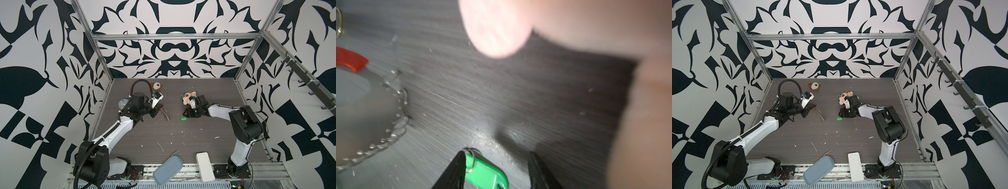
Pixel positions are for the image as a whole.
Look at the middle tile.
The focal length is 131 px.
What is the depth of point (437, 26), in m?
0.142
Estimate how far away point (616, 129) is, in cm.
7.5
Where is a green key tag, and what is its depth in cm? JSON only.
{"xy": [486, 175], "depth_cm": 11.3}
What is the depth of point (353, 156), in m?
0.131
